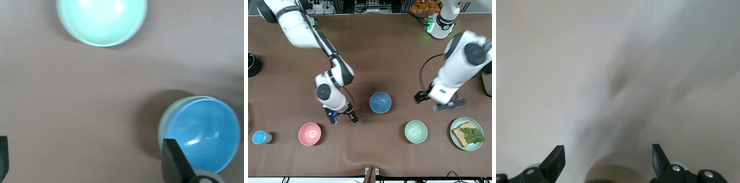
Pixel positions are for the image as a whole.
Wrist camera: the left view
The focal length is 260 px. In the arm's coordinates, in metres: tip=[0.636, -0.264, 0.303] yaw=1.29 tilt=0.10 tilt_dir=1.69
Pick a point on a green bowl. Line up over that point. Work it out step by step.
Green bowl: pixel (100, 2)
Going straight down, the gripper lands at: (80, 80)
Offset right in the picture ≈ 0.039 m
Offset up in the picture ≈ 0.136 m
Picture right, in the arm's axes = (cos(yaw), sin(yaw)) = (cos(1.29), sin(1.29)) = (0.277, 0.961)
Picture up, in the arm's axes = (-sin(yaw), cos(yaw)) = (-0.961, 0.277)
Move = offset right × picture right + offset up × picture up = 0.039 × (0.277, 0.961) + 0.136 × (-0.961, 0.277) = (-0.120, 0.075) m
New position = tip + move = (0.636, -0.264) + (-0.120, 0.075) = (0.516, -0.189) m
Distance to move = √((-0.120)² + 0.075²) = 0.142 m
Lined up before moving (within 0.02 m)? 0.142 ≥ 0.02, so no
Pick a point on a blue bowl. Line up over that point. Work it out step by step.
Blue bowl: pixel (201, 133)
Going straight down, the gripper lands at: (80, 80)
Offset right in the picture ≈ 0.218 m
Offset up in the picture ≈ -0.102 m
Picture right, in the arm's axes = (cos(yaw), sin(yaw)) = (cos(1.29), sin(1.29)) = (0.277, 0.961)
Picture up, in the arm's axes = (-sin(yaw), cos(yaw)) = (-0.961, 0.277)
Move = offset right × picture right + offset up × picture up = 0.218 × (0.277, 0.961) + (-0.102) × (-0.961, 0.277) = (0.158, 0.181) m
New position = tip + move = (0.636, -0.264) + (0.158, 0.181) = (0.794, -0.083) m
Distance to move = √(0.158² + 0.181²) = 0.240 m
Lined up before moving (within 0.02 m)? 0.240 ≥ 0.02, so no
